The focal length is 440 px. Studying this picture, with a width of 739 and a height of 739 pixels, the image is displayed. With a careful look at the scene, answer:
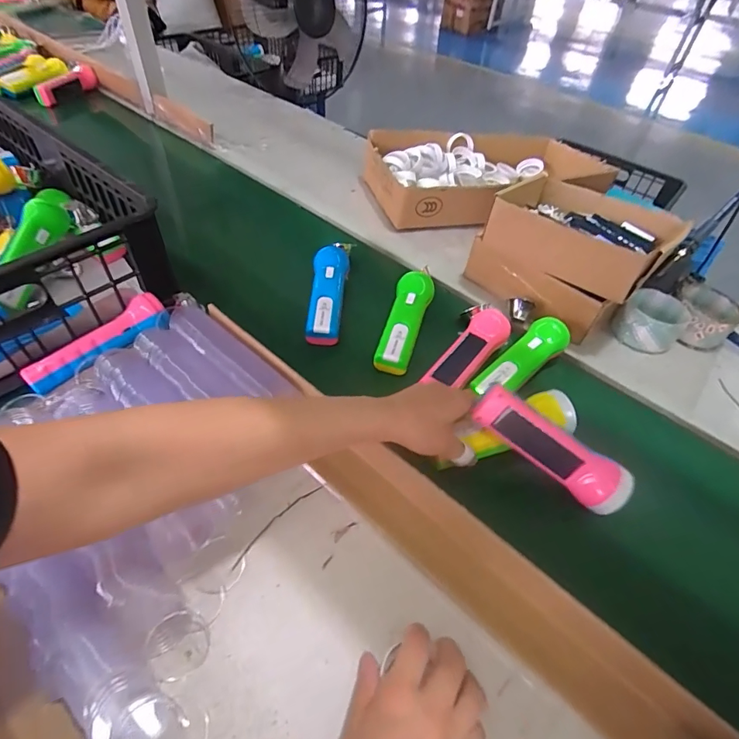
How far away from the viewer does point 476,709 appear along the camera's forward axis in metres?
0.295

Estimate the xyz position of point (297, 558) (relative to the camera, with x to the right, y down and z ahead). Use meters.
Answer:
(-0.064, 0.168, 0.391)

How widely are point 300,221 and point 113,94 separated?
0.624 meters

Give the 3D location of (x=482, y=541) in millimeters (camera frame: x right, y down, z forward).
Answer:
(99, 150, 384)

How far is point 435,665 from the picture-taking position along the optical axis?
0.299m

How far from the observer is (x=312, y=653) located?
34.7 centimetres

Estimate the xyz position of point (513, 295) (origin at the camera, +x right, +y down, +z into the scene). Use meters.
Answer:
(0.206, -0.106, 0.630)

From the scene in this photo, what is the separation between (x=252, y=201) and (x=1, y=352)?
541mm

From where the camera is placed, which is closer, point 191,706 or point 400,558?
point 191,706

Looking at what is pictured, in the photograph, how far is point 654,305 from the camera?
627mm

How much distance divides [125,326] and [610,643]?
0.552m

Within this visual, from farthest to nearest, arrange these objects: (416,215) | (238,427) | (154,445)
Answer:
(416,215) > (238,427) > (154,445)

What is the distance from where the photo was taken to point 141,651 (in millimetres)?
325

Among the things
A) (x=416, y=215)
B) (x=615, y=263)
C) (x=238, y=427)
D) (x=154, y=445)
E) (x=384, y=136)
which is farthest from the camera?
(x=384, y=136)

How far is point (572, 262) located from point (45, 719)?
66.5 cm

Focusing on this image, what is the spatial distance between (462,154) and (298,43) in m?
0.607

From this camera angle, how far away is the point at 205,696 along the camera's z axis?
0.324 meters

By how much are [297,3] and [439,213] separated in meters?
0.769

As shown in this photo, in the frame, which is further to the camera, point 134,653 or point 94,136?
point 94,136

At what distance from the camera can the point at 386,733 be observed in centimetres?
26.2

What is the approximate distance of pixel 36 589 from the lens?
33.2cm

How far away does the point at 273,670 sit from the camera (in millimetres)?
339

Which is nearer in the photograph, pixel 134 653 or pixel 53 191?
pixel 134 653
